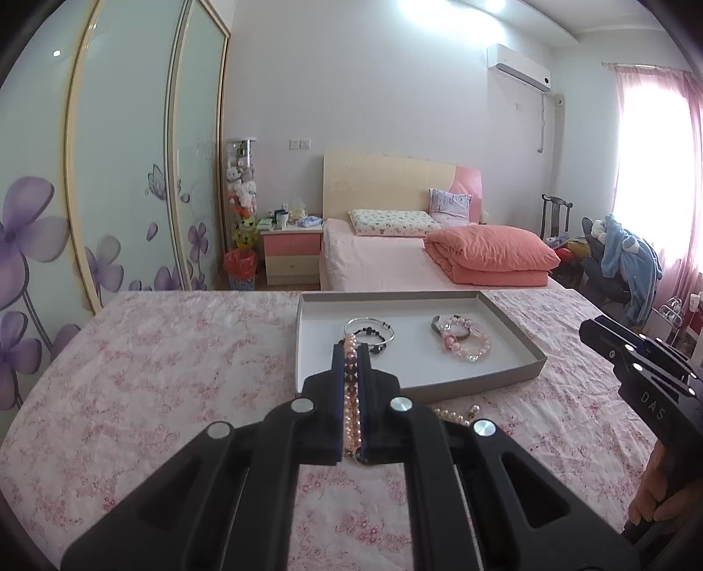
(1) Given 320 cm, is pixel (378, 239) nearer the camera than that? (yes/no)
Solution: Yes
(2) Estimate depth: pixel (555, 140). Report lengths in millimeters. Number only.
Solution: 2139
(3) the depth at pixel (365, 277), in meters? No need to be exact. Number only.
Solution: 1.30
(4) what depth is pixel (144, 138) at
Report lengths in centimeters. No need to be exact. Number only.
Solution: 86
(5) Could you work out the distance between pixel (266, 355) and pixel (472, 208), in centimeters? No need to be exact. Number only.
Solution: 246
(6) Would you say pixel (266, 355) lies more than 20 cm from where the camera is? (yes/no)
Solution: Yes
